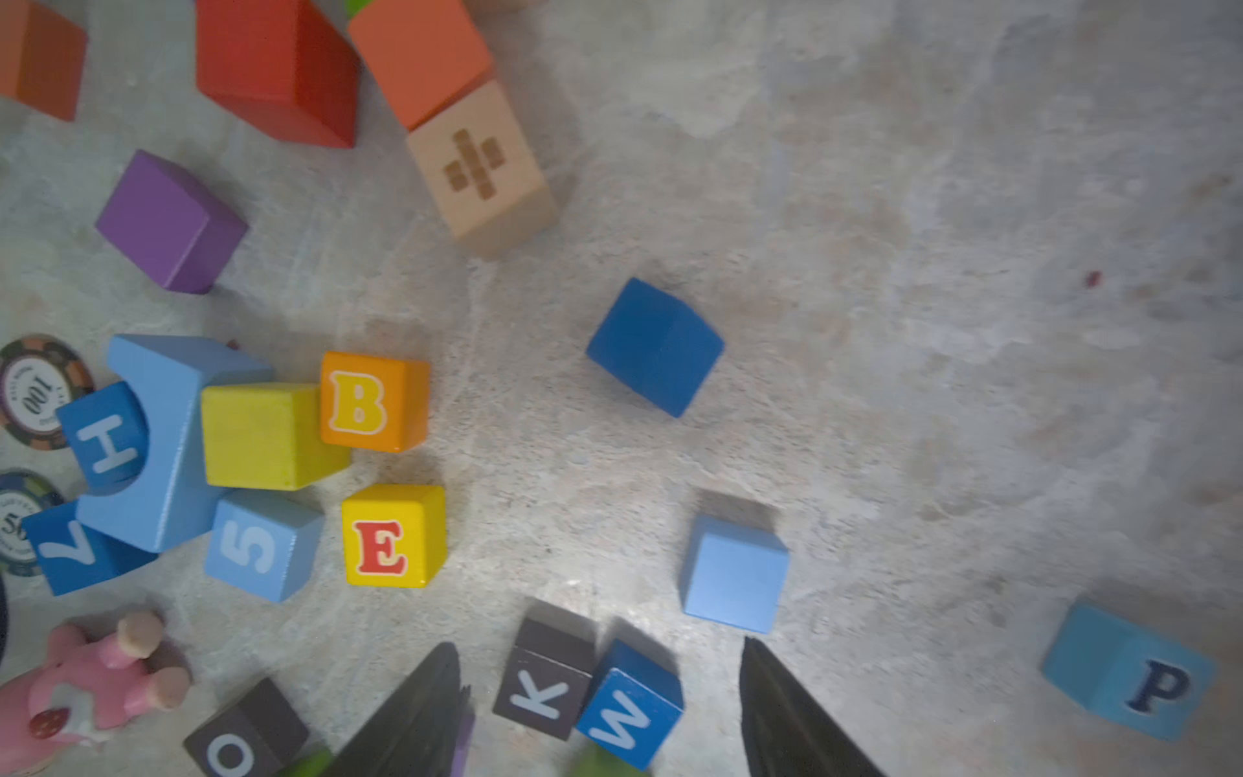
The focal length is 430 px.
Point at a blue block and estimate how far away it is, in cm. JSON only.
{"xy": [658, 346], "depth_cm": 13.0}
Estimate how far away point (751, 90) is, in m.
0.135
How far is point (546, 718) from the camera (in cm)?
15.3
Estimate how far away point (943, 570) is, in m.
0.152
